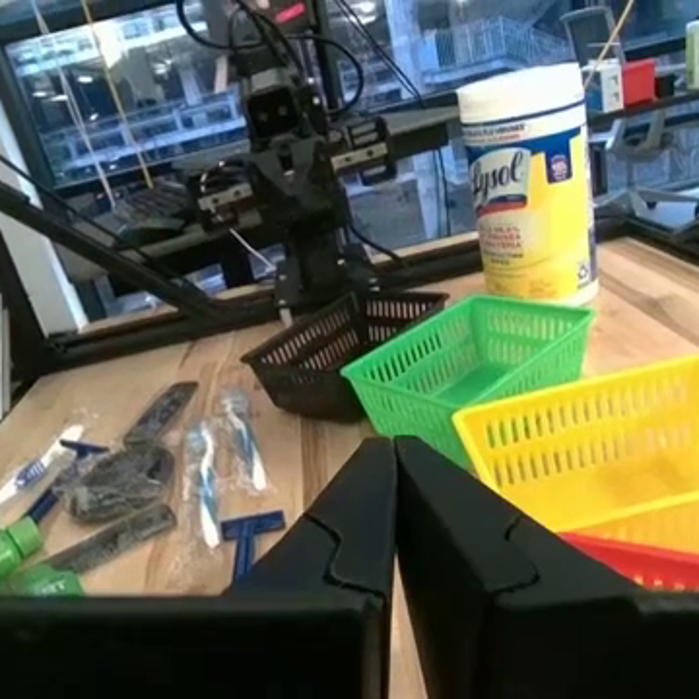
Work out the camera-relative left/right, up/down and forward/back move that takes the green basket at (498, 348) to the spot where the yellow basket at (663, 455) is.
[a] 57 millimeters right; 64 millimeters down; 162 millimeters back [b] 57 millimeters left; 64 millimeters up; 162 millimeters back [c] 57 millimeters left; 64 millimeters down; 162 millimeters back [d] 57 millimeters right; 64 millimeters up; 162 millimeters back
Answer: [a] 57 millimeters right; 64 millimeters down; 162 millimeters back
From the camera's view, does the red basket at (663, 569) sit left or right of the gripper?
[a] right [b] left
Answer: [a] right
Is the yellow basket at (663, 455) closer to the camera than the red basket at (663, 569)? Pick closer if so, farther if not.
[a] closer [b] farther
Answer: [b] farther
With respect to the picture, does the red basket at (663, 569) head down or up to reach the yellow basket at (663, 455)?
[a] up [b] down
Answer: [a] up
